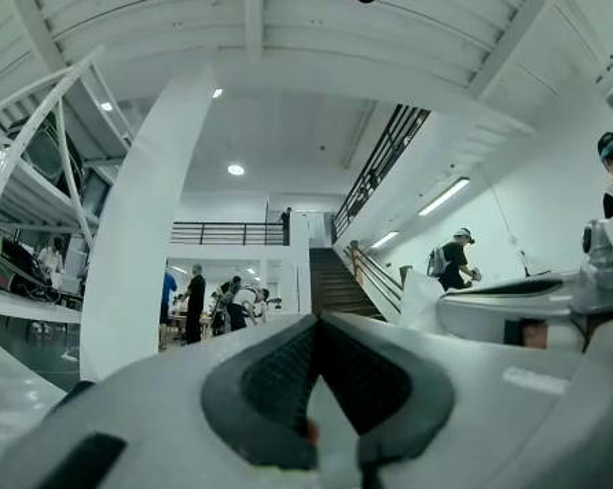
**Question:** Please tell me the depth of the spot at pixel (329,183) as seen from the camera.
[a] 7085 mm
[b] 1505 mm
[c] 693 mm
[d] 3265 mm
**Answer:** [a]

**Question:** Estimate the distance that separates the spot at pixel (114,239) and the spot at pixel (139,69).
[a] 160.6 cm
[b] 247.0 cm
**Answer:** [a]

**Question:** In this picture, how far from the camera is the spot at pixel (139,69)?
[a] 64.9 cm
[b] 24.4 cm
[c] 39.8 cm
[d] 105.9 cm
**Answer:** [d]

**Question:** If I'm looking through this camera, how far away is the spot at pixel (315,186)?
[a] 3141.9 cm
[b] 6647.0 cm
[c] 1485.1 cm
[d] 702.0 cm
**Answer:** [d]

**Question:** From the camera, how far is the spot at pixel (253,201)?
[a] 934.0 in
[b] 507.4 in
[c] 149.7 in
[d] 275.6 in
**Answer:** [d]

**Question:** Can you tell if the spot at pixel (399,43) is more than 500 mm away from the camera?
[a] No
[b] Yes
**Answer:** [b]

